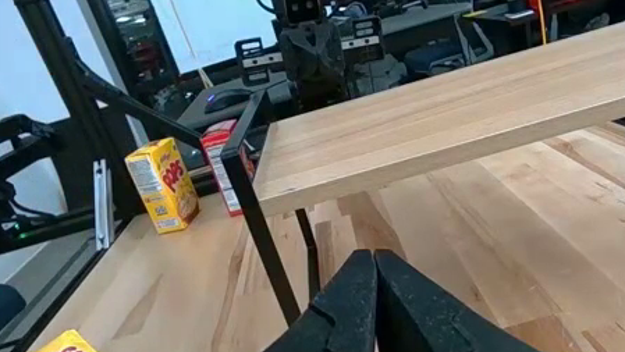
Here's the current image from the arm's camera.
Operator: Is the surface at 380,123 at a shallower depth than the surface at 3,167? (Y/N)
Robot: Y.
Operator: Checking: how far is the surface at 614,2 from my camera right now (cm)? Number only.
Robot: 244.3
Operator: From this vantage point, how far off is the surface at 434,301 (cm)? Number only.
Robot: 7.5
